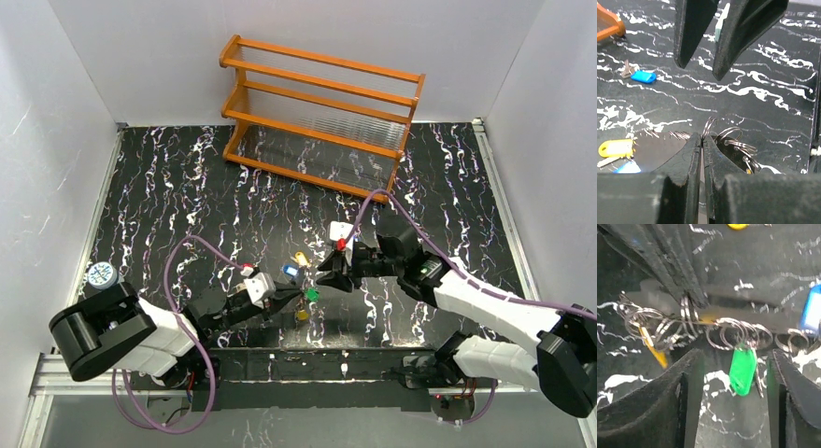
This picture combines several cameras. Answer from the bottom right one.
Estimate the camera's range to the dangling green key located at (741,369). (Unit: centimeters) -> Roughly 26.4 centimeters.
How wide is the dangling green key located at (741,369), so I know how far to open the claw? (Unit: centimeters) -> I'd estimate 1.9 centimeters.
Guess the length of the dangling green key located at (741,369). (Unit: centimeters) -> Probably 3.5 centimeters.
